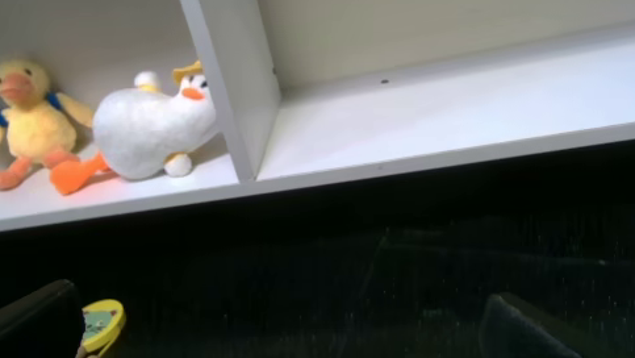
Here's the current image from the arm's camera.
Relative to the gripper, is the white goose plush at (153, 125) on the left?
yes
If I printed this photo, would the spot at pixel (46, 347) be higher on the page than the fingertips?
no
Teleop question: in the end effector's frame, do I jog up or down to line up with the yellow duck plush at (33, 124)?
down
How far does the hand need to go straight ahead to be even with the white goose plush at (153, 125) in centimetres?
23.8 centimeters
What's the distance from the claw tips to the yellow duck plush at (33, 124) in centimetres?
43.1 centimeters
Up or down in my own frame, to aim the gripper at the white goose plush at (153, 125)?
down
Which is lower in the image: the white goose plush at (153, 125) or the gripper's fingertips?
the gripper's fingertips
